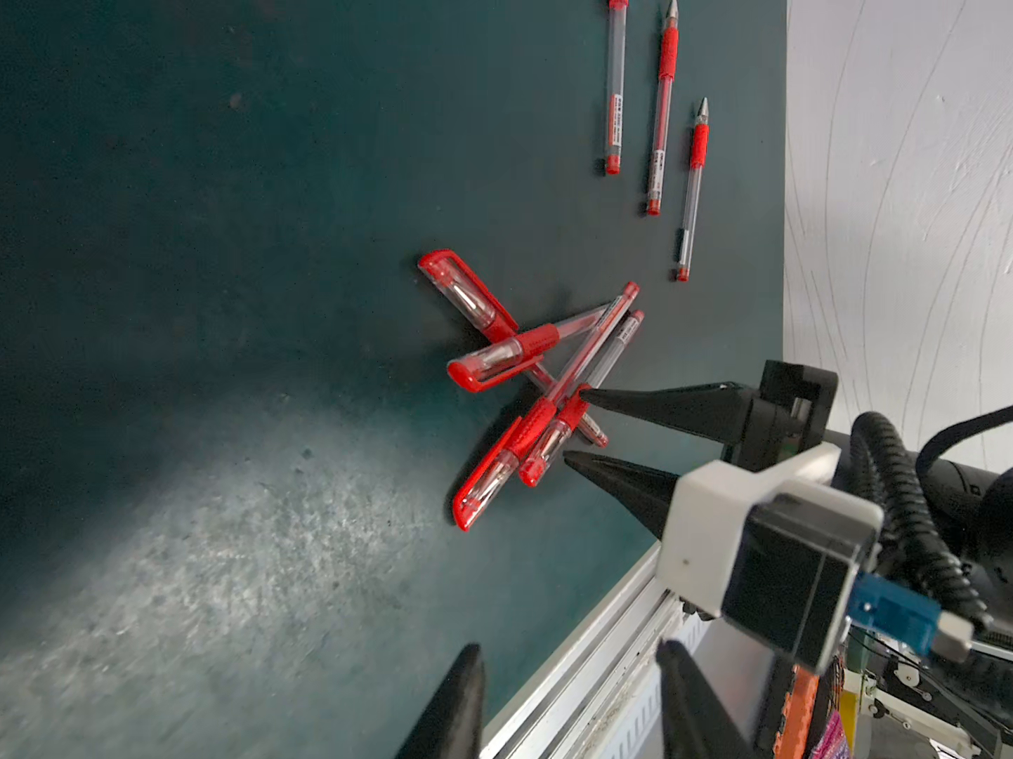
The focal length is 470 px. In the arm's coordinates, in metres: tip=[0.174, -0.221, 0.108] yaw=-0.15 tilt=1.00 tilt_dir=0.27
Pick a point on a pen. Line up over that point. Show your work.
Pen: at (702, 118)
Going straight down, the gripper lands at: (316, 551)
Error right in the image ≈ 0.302 m
Error up in the image ≈ 0.224 m
Image right, in the arm's axes = (cos(yaw), sin(yaw)) = (cos(-0.15), sin(-0.15)) = (0.989, -0.149)
Image up, in the arm's axes = (-sin(yaw), cos(yaw)) = (0.149, 0.989)
Move = error right × image right + error up × image up = 0.302 × (0.989, -0.149) + 0.224 × (0.149, 0.989) = (0.332, 0.177) m
Target = tip + move = (0.174, -0.221) + (0.332, 0.177) = (0.506, -0.044) m
Length of the move = √(0.332² + 0.177²) = 0.376 m
Lined up already (within 0.02 m)? 0.376 ≥ 0.02, so no
